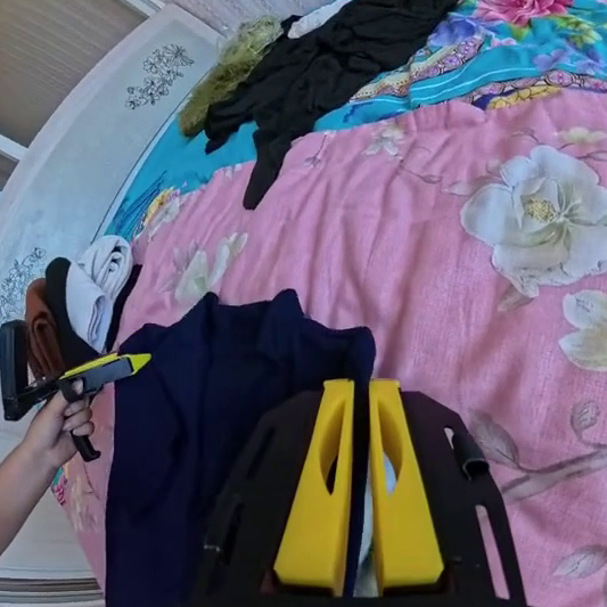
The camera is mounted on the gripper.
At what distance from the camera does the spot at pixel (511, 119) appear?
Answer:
Depth: 8.2 inches.
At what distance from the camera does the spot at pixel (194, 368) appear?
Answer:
Depth: 12.7 inches.
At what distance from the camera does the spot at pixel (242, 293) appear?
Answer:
Depth: 12.6 inches.
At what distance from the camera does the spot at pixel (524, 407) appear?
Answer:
Depth: 5.0 inches.
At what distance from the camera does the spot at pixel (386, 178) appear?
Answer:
Depth: 10.0 inches.
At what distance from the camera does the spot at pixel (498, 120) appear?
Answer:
Depth: 8.6 inches.
